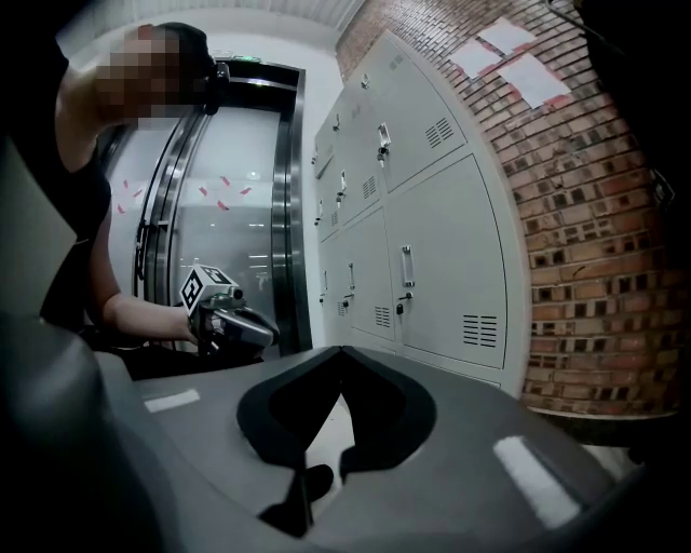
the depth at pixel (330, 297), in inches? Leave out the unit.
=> 33.5
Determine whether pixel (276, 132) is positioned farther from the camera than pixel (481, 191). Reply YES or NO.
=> YES
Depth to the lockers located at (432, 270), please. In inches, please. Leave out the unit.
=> 14.0
